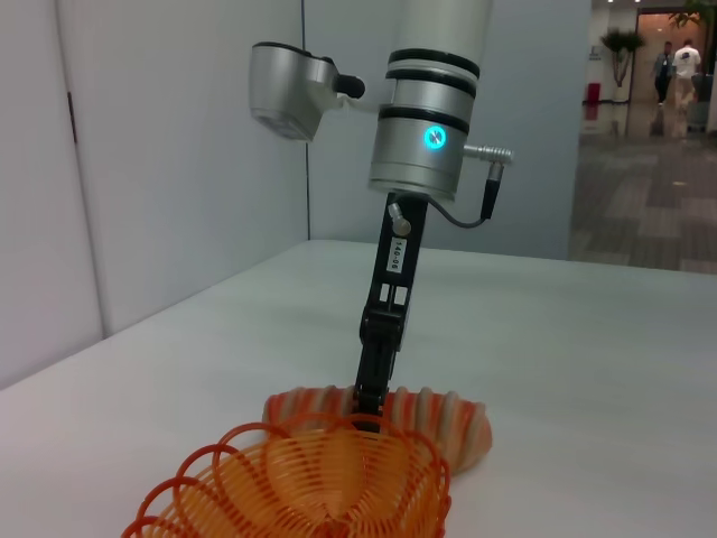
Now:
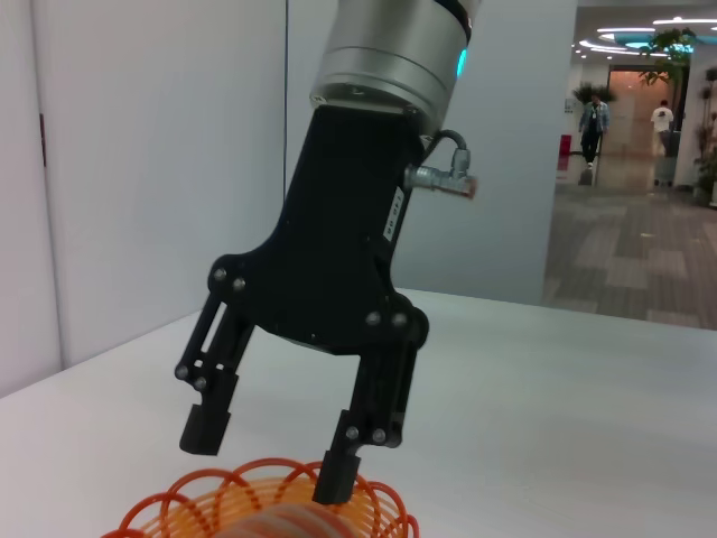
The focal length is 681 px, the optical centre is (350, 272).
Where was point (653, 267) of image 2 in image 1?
[686, 215]
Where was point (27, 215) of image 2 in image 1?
[67, 191]
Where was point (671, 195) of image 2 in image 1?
[704, 141]
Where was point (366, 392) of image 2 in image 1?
moved
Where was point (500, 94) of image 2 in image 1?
[523, 47]
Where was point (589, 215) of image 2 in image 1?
[620, 165]
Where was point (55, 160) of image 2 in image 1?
[90, 136]
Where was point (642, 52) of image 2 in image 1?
out of view
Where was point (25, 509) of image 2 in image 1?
[85, 465]
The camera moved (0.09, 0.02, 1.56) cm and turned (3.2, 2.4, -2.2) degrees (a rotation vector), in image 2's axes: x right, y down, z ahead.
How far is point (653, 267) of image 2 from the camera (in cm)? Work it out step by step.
Same point in image 1: (686, 215)
Lens distortion: small
Corrected for the turn = (686, 215) rotated by (-3.2, -2.4, 2.2) degrees = (652, 266)
Disparity in x = 652 - 653 = -1 px, too small to triangulate
Depth by eye ~ 286.0 cm
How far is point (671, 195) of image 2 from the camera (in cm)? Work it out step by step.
Same point in image 1: (704, 141)
Lens distortion: small
Corrected for the turn = (704, 141) rotated by (-3.2, -2.4, 2.2) degrees = (670, 195)
Disparity in x = 670 - 671 = -1 px, too small to triangulate
Depth by eye ~ 378.5 cm
